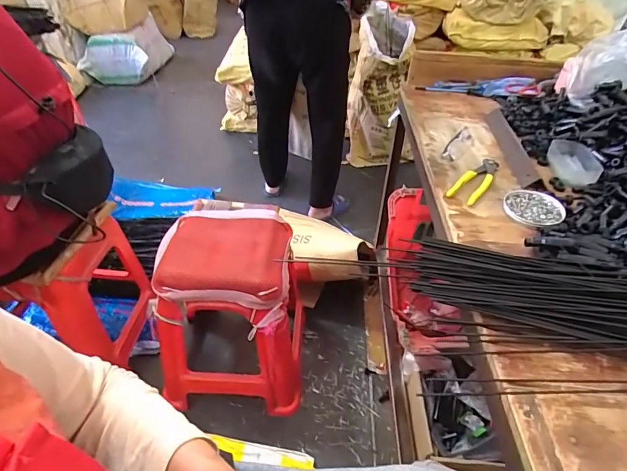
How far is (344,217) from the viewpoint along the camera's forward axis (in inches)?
70.93

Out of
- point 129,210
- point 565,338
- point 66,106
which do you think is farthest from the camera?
point 129,210

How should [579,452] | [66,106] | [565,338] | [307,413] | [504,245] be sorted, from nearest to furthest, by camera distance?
1. [579,452]
2. [565,338]
3. [504,245]
4. [66,106]
5. [307,413]

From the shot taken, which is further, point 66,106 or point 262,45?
point 262,45

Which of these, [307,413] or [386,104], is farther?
[386,104]

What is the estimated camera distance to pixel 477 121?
92.1 centimetres

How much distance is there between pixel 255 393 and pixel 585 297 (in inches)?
32.64

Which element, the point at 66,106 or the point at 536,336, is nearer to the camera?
the point at 536,336

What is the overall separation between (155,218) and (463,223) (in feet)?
4.540

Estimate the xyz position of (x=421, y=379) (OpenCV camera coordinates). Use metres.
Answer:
(0.269, 0.358, 1.002)

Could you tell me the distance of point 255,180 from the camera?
6.880 ft

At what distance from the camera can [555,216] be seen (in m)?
0.628

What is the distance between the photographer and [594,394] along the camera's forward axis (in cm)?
40.8

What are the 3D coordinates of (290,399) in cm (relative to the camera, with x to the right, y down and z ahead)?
(-6.4, 45.8, 112.7)

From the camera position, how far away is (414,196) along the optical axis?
38.77 inches

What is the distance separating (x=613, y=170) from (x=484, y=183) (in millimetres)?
216

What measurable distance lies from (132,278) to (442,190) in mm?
994

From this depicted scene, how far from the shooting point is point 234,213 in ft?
3.460

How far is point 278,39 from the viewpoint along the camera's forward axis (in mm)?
1428

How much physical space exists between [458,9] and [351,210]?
110.7cm

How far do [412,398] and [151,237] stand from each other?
3.628ft

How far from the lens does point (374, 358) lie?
128.4cm

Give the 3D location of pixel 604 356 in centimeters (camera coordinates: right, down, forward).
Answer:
(32.3, 13.4, 44.7)
